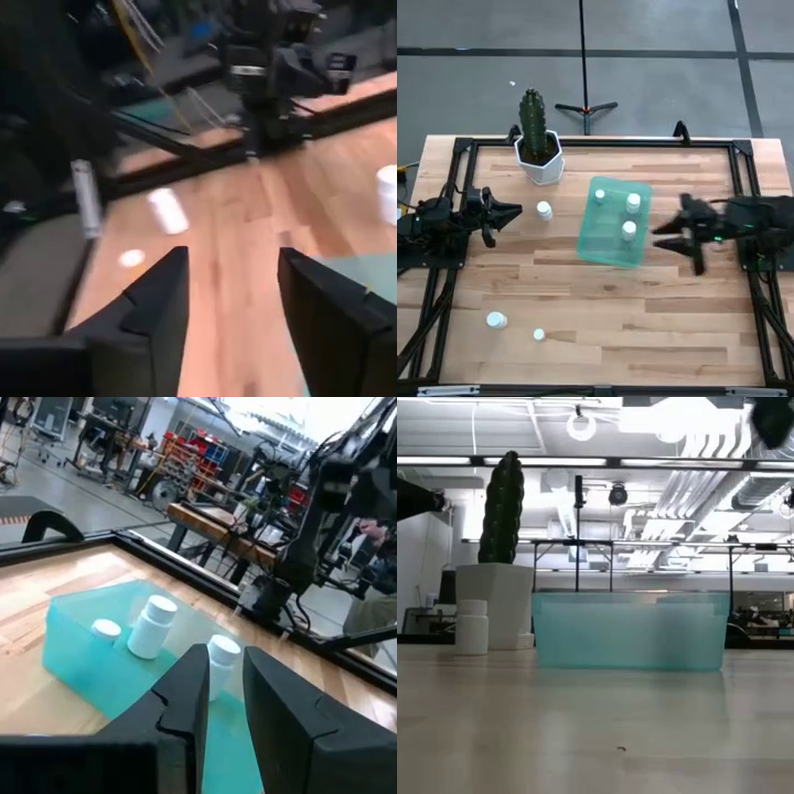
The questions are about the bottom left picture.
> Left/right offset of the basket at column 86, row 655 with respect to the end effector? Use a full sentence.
I need to move sideways to line up with the basket at column 86, row 655, and the move is 0.109 metres to the left.
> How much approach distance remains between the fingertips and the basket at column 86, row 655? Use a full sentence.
Along the gripper's pointing direction, the basket at column 86, row 655 lies ahead of the fingertips by 0.196 metres.
